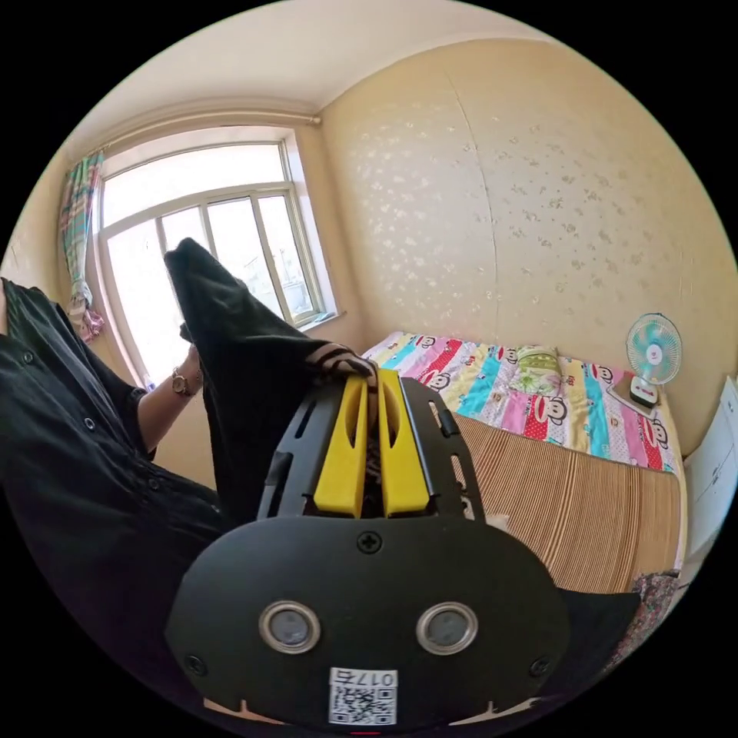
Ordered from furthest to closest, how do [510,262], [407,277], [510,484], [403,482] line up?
[407,277]
[510,262]
[510,484]
[403,482]

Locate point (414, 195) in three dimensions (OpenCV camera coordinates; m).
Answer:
(0.372, -1.389, 1.287)

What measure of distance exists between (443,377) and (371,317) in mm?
1175

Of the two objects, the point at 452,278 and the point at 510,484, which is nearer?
the point at 510,484

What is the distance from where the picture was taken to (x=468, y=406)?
1108 mm

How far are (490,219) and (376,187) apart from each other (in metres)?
0.980

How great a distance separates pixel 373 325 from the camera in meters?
2.294

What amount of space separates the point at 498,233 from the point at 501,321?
645 millimetres

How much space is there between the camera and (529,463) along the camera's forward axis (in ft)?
2.339

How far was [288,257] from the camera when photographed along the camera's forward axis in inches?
73.05

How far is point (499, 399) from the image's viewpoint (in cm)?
108.6

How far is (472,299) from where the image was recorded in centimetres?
148.4

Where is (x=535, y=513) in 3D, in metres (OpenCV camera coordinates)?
(0.605, 0.487, 0.534)

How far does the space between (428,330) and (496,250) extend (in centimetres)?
90.8

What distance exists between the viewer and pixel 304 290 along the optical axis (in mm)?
2090

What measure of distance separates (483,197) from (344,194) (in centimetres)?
126.2

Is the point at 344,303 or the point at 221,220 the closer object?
the point at 221,220

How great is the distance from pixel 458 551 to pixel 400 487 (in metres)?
0.027

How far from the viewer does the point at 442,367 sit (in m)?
1.472

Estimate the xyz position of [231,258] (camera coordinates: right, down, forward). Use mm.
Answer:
(-1153, -1015, 1479)

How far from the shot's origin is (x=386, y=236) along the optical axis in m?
1.639

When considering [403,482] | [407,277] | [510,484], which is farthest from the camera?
[407,277]
